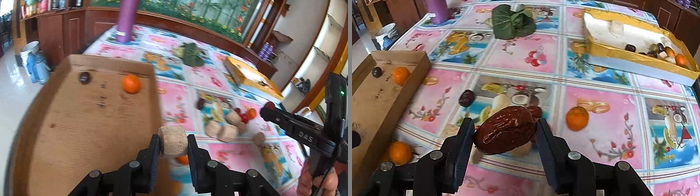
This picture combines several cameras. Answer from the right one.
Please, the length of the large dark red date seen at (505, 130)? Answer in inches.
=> 1.6
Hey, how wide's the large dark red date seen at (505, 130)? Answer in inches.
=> 1.0
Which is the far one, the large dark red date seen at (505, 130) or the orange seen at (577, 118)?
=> orange
